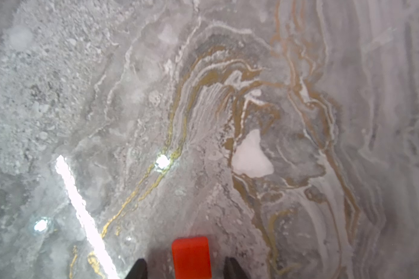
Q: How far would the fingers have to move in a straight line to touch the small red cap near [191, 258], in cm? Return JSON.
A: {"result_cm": 0.8}
